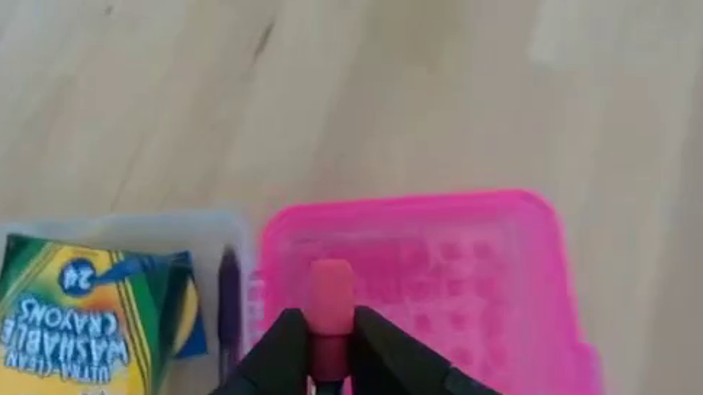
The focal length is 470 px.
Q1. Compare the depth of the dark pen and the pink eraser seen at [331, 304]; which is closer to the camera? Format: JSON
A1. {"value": "pink eraser"}

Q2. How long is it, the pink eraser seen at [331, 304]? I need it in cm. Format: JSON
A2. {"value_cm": 2.5}

